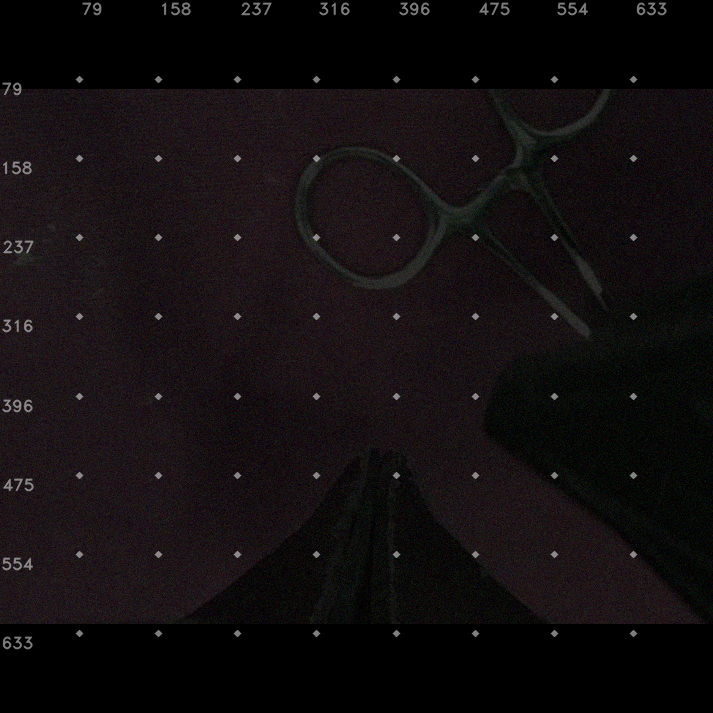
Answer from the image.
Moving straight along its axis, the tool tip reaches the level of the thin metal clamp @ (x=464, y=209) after 1.4in.
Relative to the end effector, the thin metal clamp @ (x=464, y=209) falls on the right.
